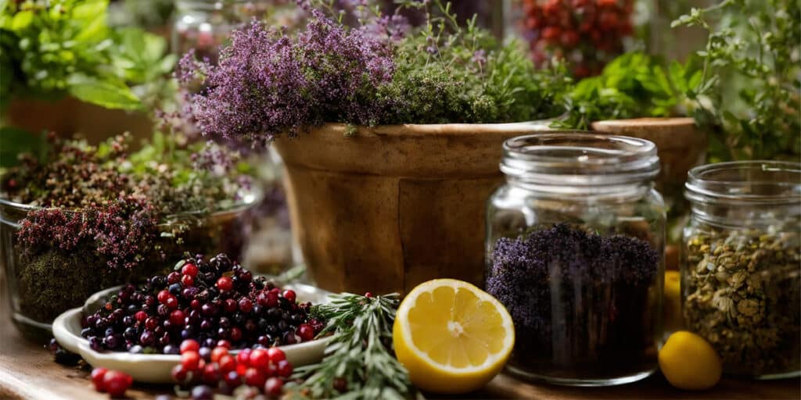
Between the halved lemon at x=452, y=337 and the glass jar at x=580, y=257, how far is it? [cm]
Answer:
About 8.4 centimeters
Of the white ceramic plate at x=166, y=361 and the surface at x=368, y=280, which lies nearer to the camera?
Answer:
The white ceramic plate at x=166, y=361
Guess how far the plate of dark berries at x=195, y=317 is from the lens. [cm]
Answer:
About 67.2 centimeters
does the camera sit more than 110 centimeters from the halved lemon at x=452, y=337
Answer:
No
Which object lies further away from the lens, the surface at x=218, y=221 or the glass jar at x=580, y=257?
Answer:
The surface at x=218, y=221
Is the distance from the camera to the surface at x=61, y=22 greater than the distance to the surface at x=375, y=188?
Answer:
Yes
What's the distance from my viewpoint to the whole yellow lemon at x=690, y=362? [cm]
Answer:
About 66.5 centimeters
